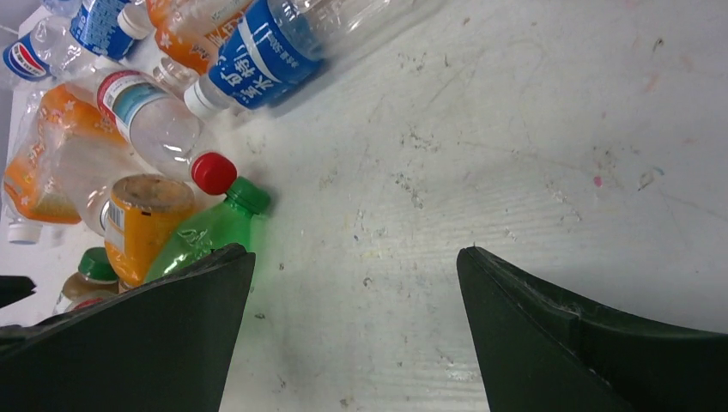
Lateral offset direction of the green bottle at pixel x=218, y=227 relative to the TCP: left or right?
left

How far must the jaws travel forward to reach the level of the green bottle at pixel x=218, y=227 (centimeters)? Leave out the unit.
8.8

